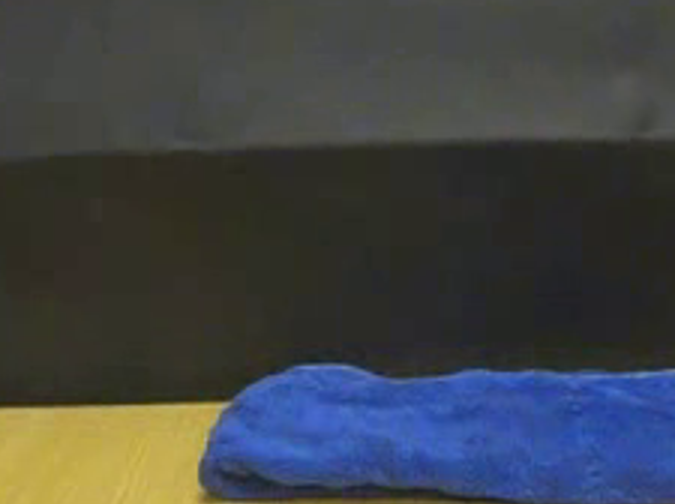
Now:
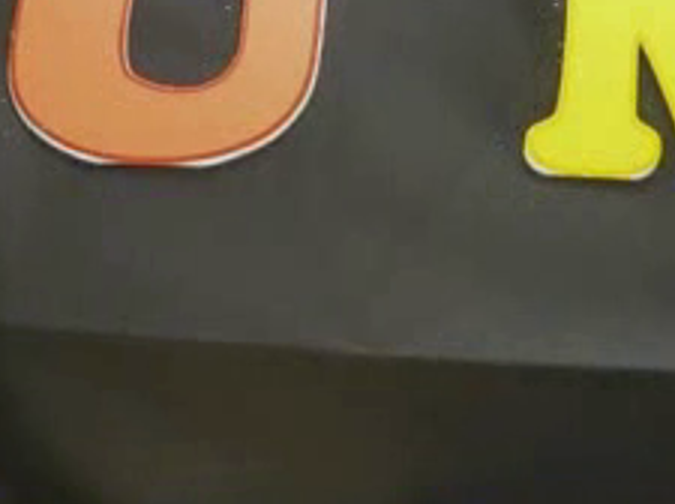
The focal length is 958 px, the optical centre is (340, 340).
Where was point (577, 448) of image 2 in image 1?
[481, 257]
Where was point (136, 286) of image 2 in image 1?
out of view
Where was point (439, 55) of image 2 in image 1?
out of view
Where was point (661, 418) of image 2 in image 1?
[585, 211]
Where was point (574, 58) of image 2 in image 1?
out of view
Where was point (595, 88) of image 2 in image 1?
out of view
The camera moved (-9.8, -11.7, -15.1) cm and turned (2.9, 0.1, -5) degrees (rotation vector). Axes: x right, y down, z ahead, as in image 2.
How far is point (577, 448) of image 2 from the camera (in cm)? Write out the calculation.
Same point in image 1: (481, 257)
Lens distortion: too large to triangulate
Depth ≈ 73.6 cm
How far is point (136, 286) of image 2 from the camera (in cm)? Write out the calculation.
Same point in image 1: out of view, so can't triangulate
Depth ≈ 74.8 cm
